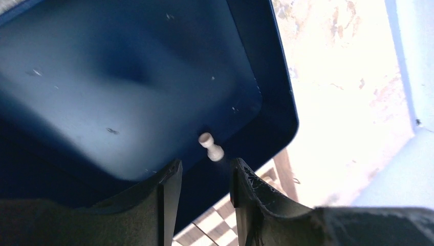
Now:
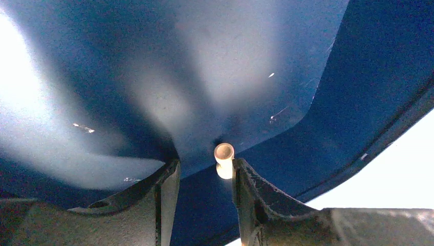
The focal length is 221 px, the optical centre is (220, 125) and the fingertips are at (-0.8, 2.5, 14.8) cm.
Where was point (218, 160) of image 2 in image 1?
[202, 144]
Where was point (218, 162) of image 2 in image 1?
[205, 147]
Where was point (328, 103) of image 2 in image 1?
[272, 90]
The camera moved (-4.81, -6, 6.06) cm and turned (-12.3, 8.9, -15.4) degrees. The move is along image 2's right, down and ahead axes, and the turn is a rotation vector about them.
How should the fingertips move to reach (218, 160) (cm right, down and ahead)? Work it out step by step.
Match in image 1: (202, 144)
Lens distortion: small
Corrected for the turn = (202, 144) rotated by (12.3, -8.9, 15.4) degrees = (169, 86)
Disparity in y = 86 - 160 = -74 px
Pixels from centre = 86 - 125 = -39 px
Depth = (focal length × move down - pixels from centre × move ahead) / disparity = (221 × (-6) - (-39) × 6.06) / (-74) = (-1326 - (-236.34)) / (-74) = -1089.66 / (-74) = 14.7 cm
Right of the camera = (x - centre x) × depth / focal length = (218 - 220) × 14.7 / 221 = -0.1 cm
Down from the camera = (y - centre y) × depth / focal length = (160 - 125) × 14.7 / 221 = 2.3 cm
From the fingertips = (right, down, depth) - fingertips = (-0.1, 2.3, 14.7) - (-0.8, 2.5, 14.8) = (0.7, -0.2, -0.1) cm
Between the fingers? yes
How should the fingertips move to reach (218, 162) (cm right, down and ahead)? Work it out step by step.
Match in image 1: (205, 147)
Lens distortion: small
Corrected for the turn = (205, 147) rotated by (12.3, -8.9, 15.4) degrees = (171, 90)
Disparity in y = 90 - 162 = -72 px
Pixels from centre = 90 - 125 = -35 px
Depth = (focal length × move down - pixels from centre × move ahead) / disparity = (221 × (-6) - (-35) × 6.06) / (-72) = (-1326 - (-212.1)) / (-72) = -1113.9 / (-72) = 15.5 cm
Right of the camera = (x - centre x) × depth / focal length = (218 - 220) × 15.5 / 221 = -0.1 cm
Down from the camera = (y - centre y) × depth / focal length = (162 - 125) × 15.5 / 221 = 2.6 cm
From the fingertips = (right, down, depth) - fingertips = (-0.1, 2.6, 15.5) - (-0.8, 2.5, 14.8) = (0.7, 0.1, 0.7) cm
Between the fingers? yes
